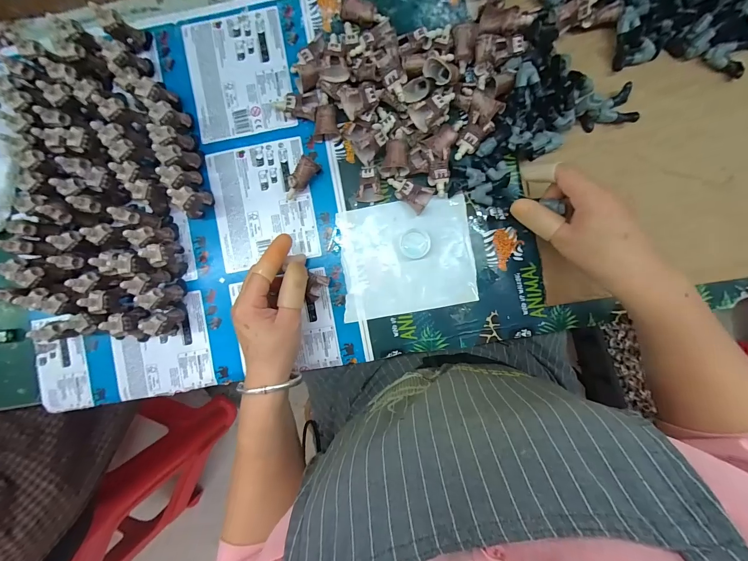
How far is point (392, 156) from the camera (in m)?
0.32
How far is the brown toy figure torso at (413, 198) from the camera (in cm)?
33.8
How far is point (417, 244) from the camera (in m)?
0.34
